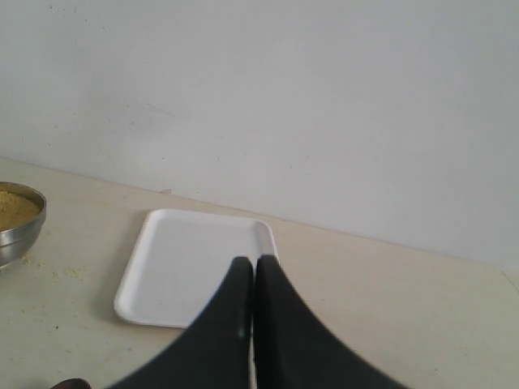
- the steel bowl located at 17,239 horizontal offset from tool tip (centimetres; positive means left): 25.6
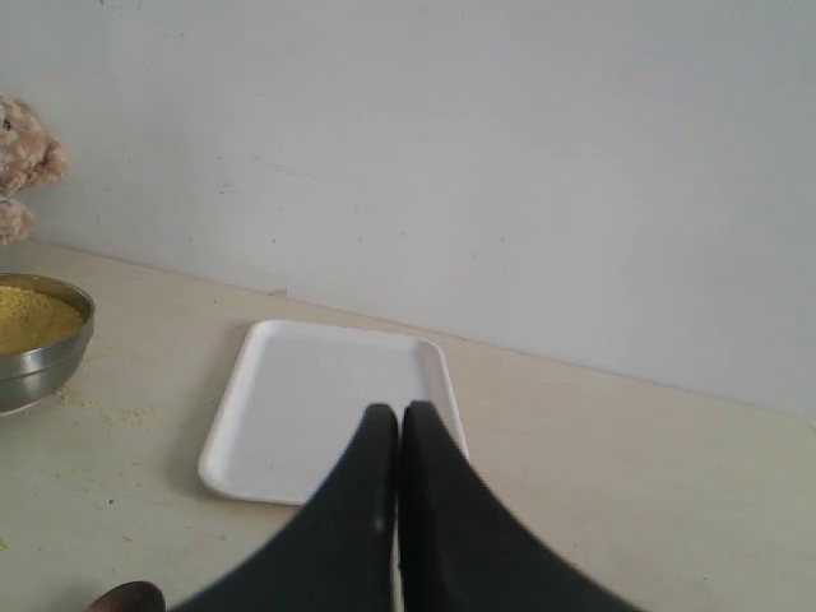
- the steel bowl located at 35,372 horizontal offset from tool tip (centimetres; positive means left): 24.9
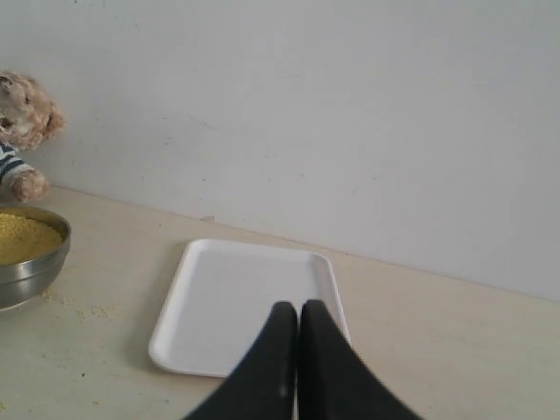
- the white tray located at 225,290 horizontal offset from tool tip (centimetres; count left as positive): 8.7
